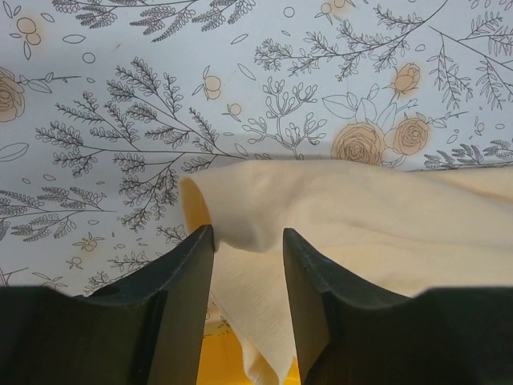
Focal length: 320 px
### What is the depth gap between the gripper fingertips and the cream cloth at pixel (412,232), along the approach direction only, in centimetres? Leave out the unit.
3.9

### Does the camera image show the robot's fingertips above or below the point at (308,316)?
above

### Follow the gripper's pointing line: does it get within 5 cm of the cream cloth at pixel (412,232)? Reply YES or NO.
NO

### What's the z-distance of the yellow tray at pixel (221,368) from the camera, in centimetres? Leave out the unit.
20.9

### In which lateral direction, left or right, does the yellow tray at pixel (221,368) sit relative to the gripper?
left

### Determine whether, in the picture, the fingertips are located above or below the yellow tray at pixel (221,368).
above

